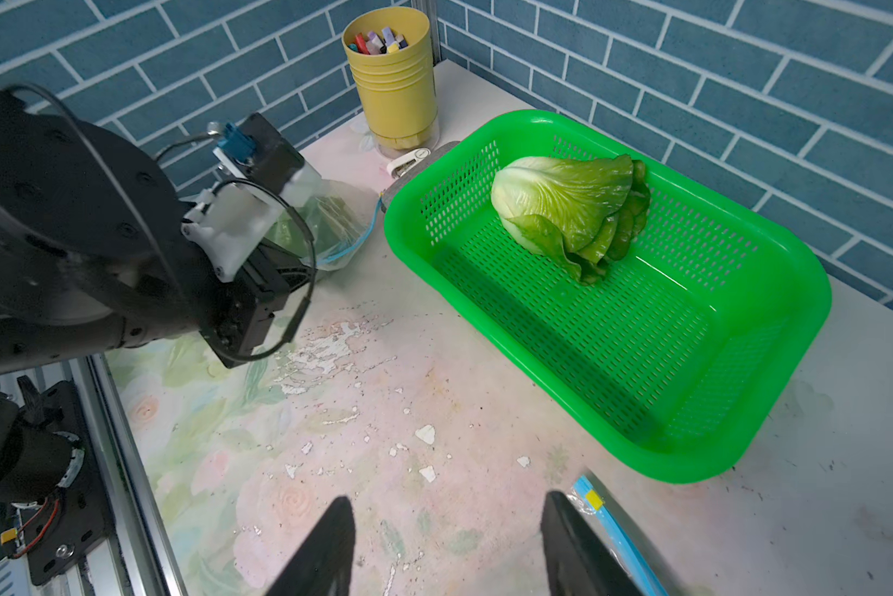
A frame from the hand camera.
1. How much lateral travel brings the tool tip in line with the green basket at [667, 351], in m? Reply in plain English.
My estimate is 0.244 m to the right.
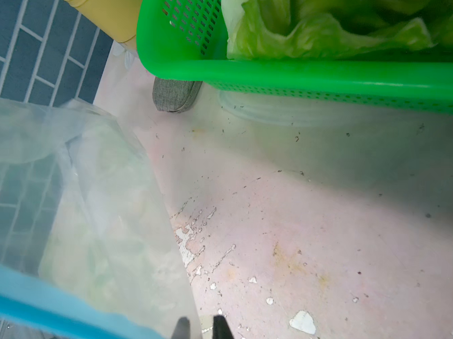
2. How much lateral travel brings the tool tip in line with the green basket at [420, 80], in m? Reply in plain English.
My estimate is 0.102 m to the right.
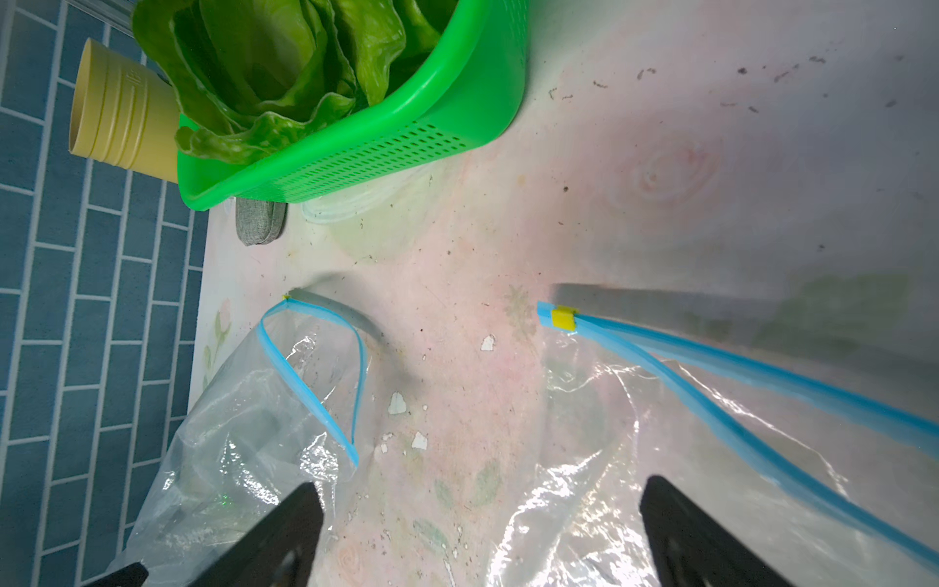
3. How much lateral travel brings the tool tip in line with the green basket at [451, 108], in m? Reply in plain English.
My estimate is 0.014 m to the left.
